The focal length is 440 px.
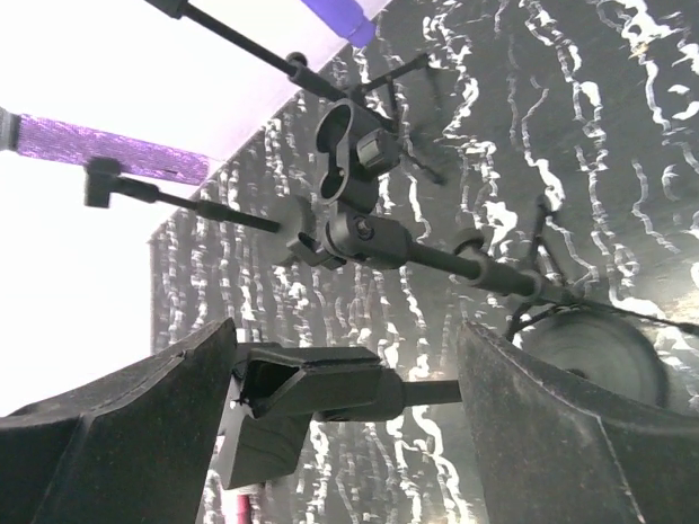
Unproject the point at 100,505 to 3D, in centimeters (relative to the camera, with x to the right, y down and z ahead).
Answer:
(-3.9, 3.8, 6.8)

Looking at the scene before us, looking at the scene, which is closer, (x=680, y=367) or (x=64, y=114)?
(x=680, y=367)

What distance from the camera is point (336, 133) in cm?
21.0

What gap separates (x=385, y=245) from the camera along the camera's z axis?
7.40 inches

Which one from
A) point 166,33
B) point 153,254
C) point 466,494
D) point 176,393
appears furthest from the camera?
point 153,254

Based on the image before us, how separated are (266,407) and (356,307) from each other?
39.3cm

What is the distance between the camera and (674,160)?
33.0 cm

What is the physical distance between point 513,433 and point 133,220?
1.069 meters

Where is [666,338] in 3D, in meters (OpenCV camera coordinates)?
(0.230, 0.055, 0.316)

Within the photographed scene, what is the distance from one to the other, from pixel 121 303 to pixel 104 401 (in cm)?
107.0

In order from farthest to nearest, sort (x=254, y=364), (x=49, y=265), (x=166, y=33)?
(x=49, y=265), (x=166, y=33), (x=254, y=364)

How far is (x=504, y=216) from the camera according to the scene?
0.423m

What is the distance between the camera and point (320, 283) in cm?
59.9

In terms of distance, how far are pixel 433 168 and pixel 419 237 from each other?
0.078 metres

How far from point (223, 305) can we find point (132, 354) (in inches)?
14.91

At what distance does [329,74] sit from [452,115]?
253 millimetres

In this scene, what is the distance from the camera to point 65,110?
0.686m

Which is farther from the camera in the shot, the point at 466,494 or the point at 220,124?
the point at 220,124

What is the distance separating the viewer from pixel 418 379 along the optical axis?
462 millimetres

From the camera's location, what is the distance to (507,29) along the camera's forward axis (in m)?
0.452

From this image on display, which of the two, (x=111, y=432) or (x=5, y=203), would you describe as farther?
(x=5, y=203)

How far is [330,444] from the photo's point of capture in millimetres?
538

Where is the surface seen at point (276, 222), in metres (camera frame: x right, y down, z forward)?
(-0.106, -0.058, 0.649)
